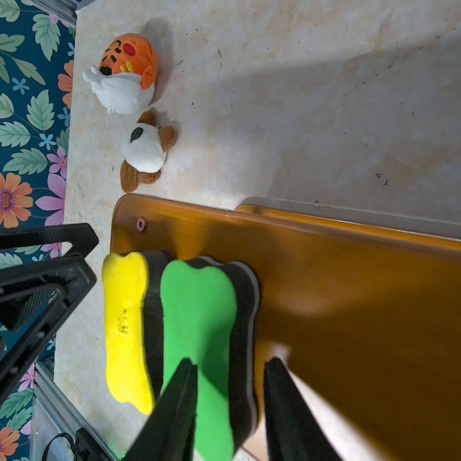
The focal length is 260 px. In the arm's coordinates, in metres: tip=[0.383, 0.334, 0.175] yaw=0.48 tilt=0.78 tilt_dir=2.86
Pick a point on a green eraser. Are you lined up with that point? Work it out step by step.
Green eraser: at (197, 315)
Where the gripper would land if lowered straight down: (223, 371)
Gap right in the picture ~ -0.011 m
Gap up in the picture ~ 0.017 m
Picture right, in the arm's axes = (cos(yaw), sin(yaw)) = (cos(0.48), sin(0.48)) = (0.887, 0.462)
Picture up, in the arm's axes = (-sin(yaw), cos(yaw)) = (-0.462, 0.887)
Move = gap right * picture right + gap up * picture up = -0.011 * (0.887, 0.462) + 0.017 * (-0.462, 0.887) = (-0.018, 0.010) m
Goal = tip + move = (0.383, 0.334) + (-0.018, 0.010) = (0.365, 0.344) m
Length of the move = sqrt((-0.018)**2 + 0.010**2) = 0.021 m
Lined up (within 0.02 m)? 0.021 >= 0.02, so no
